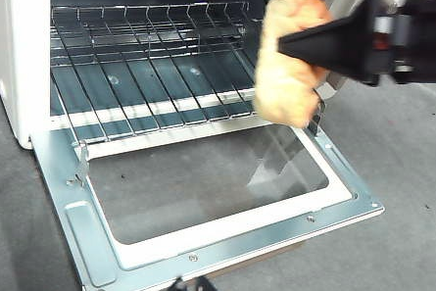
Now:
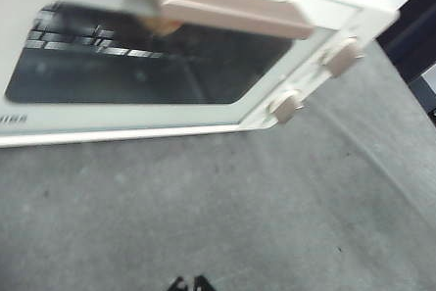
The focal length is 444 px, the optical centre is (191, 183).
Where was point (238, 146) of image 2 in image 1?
hidden
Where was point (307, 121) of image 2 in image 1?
[380, 87]
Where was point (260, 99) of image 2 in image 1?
hidden
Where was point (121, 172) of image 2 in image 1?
[186, 154]
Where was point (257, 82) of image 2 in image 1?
hidden
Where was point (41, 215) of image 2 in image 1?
[119, 193]
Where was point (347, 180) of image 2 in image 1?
[433, 139]
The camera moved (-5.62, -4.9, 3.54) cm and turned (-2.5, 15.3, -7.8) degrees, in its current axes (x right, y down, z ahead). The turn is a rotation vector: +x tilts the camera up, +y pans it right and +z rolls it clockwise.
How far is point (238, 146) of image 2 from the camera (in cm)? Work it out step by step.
Same point in image 1: hidden, so can't triangulate
Depth by eye: about 52.2 cm
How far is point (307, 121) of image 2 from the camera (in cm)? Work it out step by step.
Same point in image 1: (380, 87)
Lens distortion: small
With the camera's turn undone = (380, 87) rotated by (2.5, -15.3, 7.8) degrees = (264, 92)
Disparity in x = 264 - 307 = -43 px
Pixels from centre = 264 - 191 = 73 px
Depth = (focal length * move right - pixels from centre * move ahead) / disparity = (444 * (-5.62) - 73 * 3.54) / (-43) = (-2495.28 - 258.42) / (-43) = -2753.7 / (-43) = 64.0 cm
